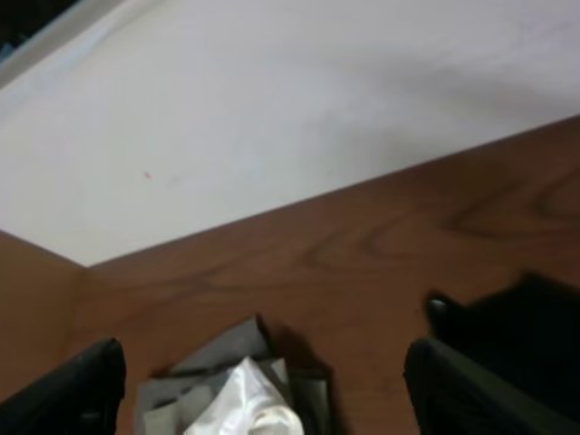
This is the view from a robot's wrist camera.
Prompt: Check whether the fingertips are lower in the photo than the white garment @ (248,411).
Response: no

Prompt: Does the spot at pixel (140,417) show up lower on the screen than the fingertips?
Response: yes

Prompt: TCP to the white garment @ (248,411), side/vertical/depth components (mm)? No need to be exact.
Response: 18 millimetres to the left, 286 millimetres down, 205 millimetres forward

